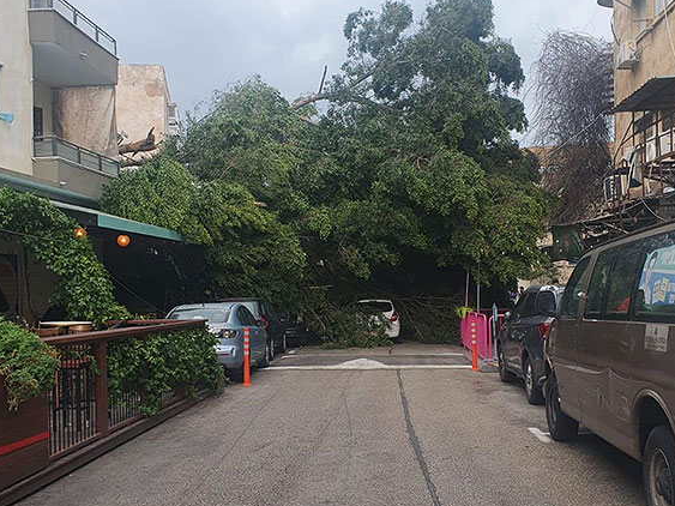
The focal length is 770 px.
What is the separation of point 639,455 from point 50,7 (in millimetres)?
16225

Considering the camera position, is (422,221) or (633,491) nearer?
(633,491)

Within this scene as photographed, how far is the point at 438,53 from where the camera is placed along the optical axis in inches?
954

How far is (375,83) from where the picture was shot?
80.9 ft

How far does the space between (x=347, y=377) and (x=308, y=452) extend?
7091mm

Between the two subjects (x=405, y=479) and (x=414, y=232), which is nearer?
(x=405, y=479)

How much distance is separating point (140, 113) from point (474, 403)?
3276 cm

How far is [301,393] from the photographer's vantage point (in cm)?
1324

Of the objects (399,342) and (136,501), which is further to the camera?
(399,342)

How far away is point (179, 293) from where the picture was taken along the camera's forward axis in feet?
77.1

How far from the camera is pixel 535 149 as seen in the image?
26925mm

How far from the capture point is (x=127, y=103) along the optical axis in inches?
1594

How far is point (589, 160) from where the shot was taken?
993 inches

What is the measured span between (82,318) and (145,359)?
2640mm

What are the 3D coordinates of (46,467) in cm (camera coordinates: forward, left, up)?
(727, 275, -202)

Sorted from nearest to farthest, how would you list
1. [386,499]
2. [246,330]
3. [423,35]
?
[386,499] < [246,330] < [423,35]

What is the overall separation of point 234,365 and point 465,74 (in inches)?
530

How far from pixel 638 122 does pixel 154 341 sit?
38.5 feet

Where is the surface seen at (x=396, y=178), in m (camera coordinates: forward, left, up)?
(21.54, -1.65, 2.11)

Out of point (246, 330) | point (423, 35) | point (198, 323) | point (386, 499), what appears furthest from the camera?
point (423, 35)

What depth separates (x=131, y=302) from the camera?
2285cm

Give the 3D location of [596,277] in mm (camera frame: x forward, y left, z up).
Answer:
(7407, -2502, -237)

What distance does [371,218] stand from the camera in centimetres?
2235
